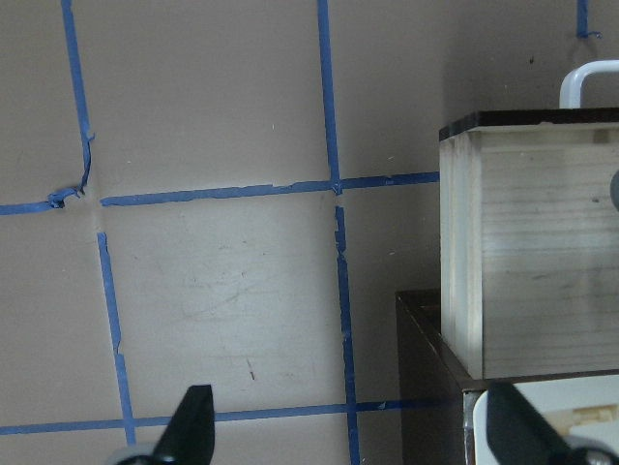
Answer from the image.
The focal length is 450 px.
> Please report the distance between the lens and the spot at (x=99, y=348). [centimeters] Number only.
47.1
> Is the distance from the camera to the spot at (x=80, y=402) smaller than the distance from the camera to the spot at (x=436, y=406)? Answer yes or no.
No.
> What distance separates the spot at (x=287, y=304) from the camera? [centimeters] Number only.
46.4
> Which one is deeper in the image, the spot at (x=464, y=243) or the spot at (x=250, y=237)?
spot at (x=250, y=237)
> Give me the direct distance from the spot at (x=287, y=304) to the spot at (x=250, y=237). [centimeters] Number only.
7.9
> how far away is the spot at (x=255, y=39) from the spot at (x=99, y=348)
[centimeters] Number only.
35.2
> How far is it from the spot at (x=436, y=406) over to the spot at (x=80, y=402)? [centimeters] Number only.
37.7
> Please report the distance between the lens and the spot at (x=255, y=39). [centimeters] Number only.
42.6
